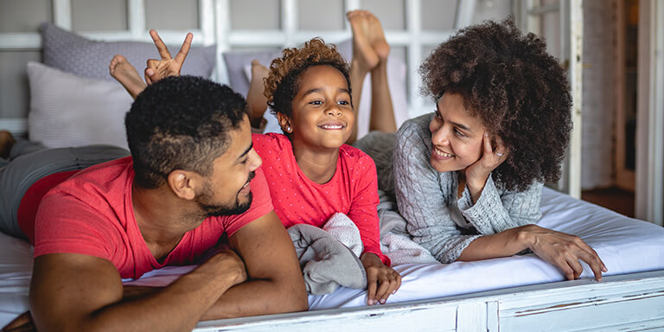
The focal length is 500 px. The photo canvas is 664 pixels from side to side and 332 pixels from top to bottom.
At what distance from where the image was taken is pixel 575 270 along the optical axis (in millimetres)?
1225

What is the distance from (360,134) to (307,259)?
1.44 m

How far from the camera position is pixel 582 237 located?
1.47 meters

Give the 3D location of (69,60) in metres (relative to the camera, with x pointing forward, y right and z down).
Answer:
(2.53, -1.34, -0.54)

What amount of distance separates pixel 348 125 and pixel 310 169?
0.60ft

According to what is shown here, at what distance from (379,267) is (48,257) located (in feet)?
2.35

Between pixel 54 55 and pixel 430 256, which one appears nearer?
pixel 430 256

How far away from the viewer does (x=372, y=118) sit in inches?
97.7

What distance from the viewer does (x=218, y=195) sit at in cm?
106

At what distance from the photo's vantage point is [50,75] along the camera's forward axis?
2.43 metres

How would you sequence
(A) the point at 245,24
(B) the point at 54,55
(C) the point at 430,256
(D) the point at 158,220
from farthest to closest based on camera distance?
(A) the point at 245,24, (B) the point at 54,55, (C) the point at 430,256, (D) the point at 158,220

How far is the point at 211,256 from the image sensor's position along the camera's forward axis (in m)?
1.23

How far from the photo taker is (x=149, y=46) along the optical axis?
101 inches

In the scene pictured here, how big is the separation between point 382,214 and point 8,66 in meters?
2.38

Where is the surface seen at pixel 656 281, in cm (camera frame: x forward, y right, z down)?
(125, 82, 29)

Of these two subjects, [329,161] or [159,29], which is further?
[159,29]

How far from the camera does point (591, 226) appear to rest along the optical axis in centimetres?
154

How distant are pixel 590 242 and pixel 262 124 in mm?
1355

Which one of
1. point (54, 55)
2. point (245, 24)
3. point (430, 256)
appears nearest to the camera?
point (430, 256)

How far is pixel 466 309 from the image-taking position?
1150 millimetres

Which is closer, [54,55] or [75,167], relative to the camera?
[75,167]

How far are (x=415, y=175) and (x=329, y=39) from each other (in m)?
1.74

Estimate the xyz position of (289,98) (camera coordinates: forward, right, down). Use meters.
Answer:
(1.59, -0.14, -0.22)
